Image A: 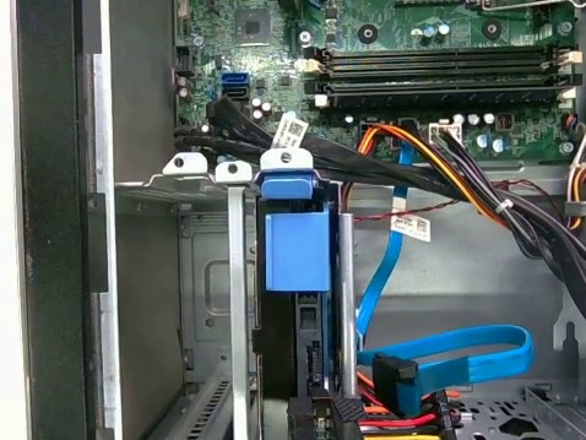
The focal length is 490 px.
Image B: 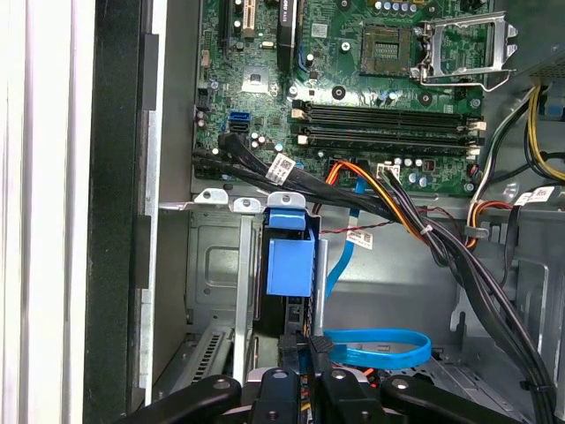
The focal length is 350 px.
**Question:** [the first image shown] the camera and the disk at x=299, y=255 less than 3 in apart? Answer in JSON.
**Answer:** {"result": false}

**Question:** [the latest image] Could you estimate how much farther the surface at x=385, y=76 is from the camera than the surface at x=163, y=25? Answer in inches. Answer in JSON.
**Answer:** {"result_in": 5.9}

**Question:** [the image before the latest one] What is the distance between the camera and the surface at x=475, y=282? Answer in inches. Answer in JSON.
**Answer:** {"result_in": 12.5}

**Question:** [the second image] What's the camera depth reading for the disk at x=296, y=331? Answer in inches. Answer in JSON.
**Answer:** {"result_in": 6.7}

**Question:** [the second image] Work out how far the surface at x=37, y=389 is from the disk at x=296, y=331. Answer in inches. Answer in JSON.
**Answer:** {"result_in": 11.9}

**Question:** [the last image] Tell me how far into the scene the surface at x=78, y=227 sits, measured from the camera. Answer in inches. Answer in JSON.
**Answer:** {"result_in": 12.6}

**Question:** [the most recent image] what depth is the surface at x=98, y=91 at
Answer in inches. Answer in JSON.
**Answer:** {"result_in": 5.6}

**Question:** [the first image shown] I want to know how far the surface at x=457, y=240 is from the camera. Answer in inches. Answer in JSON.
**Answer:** {"result_in": 12.5}

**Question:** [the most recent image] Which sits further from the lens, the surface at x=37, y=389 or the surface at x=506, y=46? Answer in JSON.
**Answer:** {"result": "surface at x=37, y=389"}

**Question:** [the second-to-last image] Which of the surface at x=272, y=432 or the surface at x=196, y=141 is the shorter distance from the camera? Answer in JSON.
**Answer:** {"result": "surface at x=272, y=432"}

